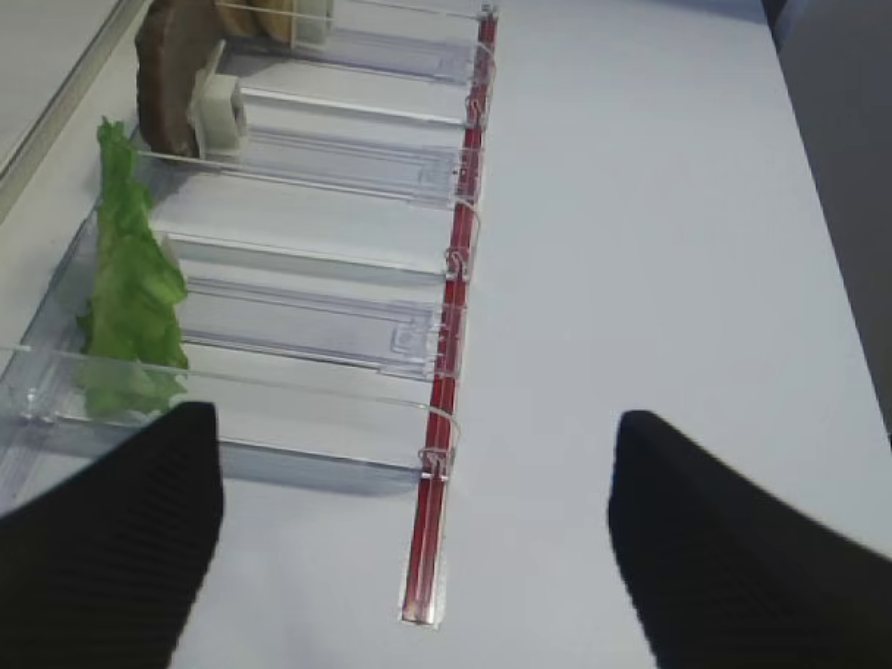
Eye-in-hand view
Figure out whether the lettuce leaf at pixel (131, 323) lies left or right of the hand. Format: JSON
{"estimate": "left"}
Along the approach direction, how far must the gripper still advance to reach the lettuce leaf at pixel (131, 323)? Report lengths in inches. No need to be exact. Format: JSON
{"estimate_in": 6}
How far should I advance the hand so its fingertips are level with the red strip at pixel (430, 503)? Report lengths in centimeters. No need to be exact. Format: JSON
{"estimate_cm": 14}
